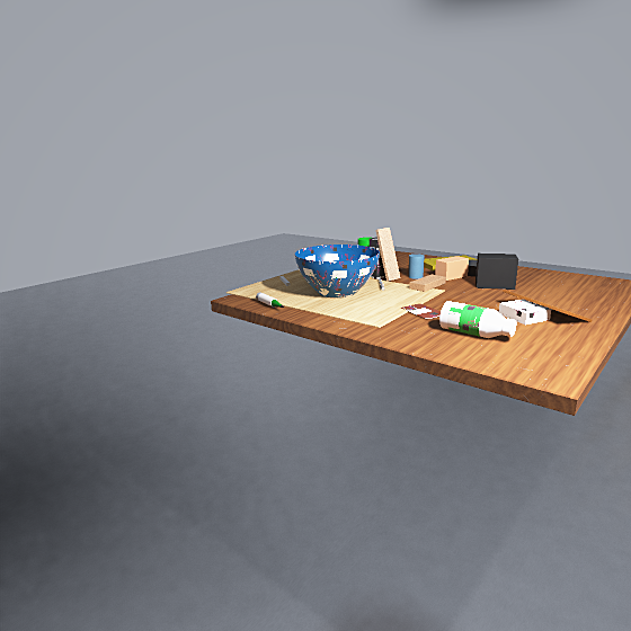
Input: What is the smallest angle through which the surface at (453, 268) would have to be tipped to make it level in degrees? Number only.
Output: 90
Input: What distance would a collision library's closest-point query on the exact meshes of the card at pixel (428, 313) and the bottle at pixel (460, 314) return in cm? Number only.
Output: 4.4
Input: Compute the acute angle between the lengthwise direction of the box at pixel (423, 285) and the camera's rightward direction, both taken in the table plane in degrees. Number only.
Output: 45
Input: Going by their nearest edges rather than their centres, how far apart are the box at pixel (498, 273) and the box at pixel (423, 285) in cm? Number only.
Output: 7.2
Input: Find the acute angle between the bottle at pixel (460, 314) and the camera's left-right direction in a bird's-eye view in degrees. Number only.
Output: 40
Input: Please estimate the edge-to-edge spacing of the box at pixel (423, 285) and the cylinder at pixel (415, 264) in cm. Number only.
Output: 4.0
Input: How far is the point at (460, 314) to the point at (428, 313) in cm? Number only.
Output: 12.5
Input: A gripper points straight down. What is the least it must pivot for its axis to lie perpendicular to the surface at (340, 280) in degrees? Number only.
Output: 62
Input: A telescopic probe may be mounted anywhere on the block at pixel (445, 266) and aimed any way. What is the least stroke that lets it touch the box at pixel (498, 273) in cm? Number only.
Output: 5.0
